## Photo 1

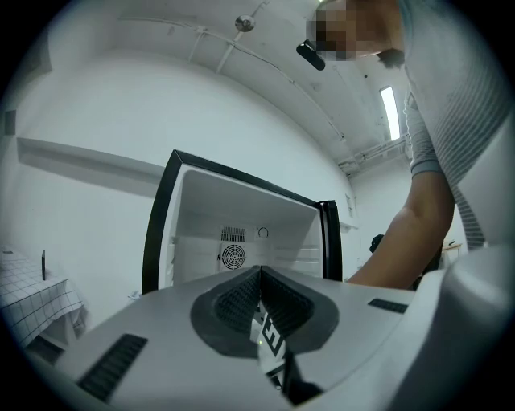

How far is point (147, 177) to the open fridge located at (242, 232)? approximately 0.78 metres
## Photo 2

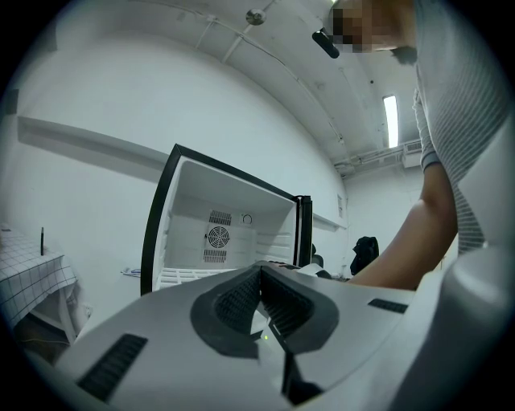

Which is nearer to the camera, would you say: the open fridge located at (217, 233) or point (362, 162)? the open fridge located at (217, 233)
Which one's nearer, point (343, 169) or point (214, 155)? point (214, 155)
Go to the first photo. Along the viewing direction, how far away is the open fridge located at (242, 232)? approximately 0.42 metres
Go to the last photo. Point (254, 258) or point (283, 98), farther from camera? point (283, 98)
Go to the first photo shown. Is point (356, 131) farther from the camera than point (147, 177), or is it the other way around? point (356, 131)
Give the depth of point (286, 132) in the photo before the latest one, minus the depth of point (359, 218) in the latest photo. -1.22 metres
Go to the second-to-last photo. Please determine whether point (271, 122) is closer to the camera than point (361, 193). yep
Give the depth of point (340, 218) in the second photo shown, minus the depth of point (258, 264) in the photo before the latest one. 2.11 metres
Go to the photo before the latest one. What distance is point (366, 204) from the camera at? approximately 2.69 metres
